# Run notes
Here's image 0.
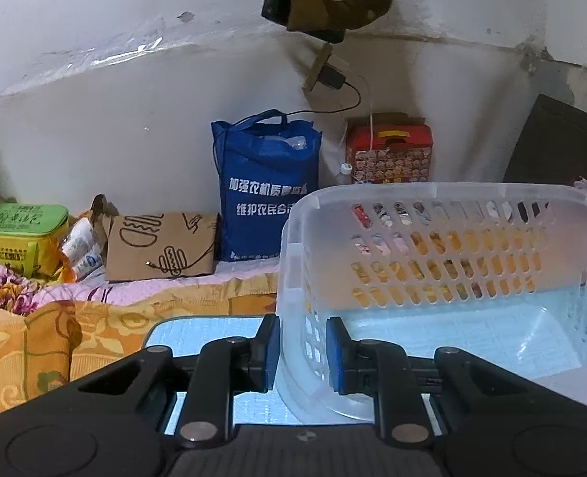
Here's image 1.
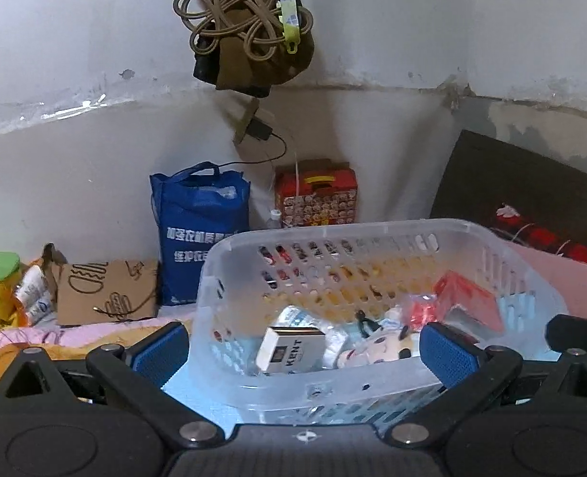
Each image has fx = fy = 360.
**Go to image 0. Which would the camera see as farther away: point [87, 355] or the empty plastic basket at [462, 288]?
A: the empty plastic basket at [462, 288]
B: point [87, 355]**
B

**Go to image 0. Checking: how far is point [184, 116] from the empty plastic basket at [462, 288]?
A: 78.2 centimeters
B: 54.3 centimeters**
A

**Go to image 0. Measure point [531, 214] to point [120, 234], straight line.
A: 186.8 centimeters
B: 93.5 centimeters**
B

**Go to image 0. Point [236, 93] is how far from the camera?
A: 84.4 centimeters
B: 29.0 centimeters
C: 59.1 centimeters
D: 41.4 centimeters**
A

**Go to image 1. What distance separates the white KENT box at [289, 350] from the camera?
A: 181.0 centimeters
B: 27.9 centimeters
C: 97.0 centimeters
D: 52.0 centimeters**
B

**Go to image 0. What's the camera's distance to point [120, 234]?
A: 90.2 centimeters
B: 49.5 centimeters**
A

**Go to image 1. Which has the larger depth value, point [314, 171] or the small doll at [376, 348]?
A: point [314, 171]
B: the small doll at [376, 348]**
A

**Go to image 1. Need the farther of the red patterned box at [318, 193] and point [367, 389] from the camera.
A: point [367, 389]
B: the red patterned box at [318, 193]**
B

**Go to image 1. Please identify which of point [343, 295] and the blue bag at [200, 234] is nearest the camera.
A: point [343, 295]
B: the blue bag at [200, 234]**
A

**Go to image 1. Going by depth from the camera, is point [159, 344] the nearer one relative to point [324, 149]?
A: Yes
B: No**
A

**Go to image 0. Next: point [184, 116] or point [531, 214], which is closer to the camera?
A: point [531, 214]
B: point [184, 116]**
A

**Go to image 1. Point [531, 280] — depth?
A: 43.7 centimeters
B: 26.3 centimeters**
B

